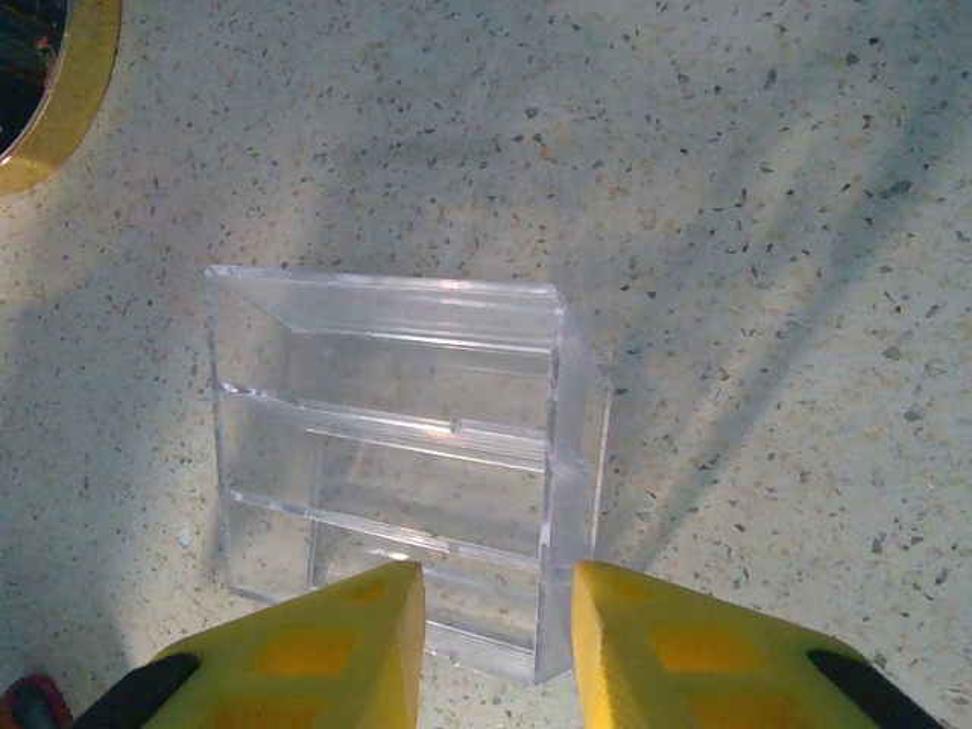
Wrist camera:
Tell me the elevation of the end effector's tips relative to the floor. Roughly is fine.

Approx. 10 centimetres.

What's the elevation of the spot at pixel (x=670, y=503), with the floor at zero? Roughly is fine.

Approx. 0 centimetres.

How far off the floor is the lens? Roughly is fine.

Approx. 19 centimetres.

